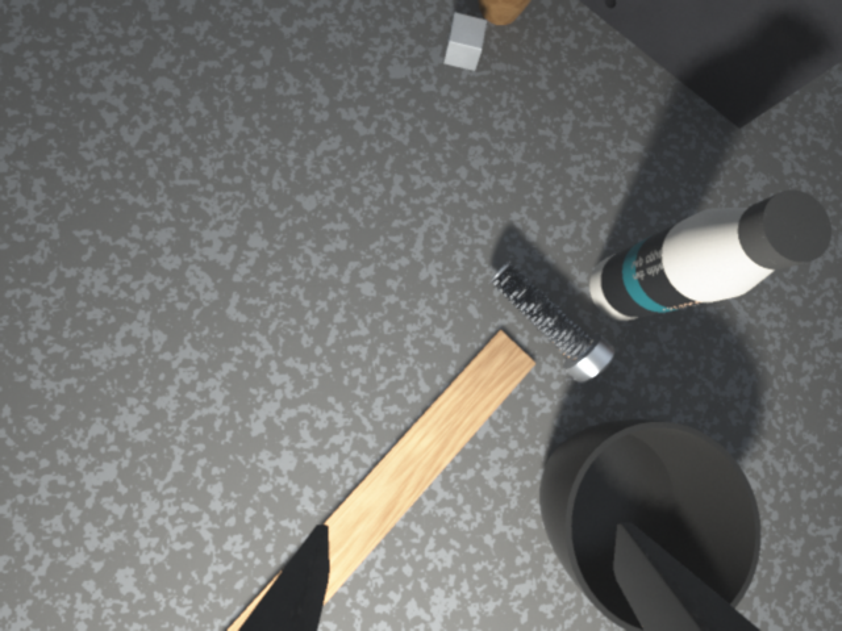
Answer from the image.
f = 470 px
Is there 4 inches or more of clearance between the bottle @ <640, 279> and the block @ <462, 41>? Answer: yes
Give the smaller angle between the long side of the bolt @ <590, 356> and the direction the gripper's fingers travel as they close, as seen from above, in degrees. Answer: 44
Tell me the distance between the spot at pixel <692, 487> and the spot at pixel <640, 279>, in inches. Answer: 5
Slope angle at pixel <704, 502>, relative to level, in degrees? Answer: 81
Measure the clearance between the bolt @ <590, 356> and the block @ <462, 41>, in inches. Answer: 6
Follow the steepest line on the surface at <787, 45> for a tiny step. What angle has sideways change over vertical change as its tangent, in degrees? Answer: 0
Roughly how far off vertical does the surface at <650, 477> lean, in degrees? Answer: 90
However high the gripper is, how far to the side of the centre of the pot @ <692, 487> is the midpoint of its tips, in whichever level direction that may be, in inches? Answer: 5
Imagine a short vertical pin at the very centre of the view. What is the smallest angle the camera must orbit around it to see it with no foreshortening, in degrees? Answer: 80
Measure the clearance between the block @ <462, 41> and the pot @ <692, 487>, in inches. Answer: 10
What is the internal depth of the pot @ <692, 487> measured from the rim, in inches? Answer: 2
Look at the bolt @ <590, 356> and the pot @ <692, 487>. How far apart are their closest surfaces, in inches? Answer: 1
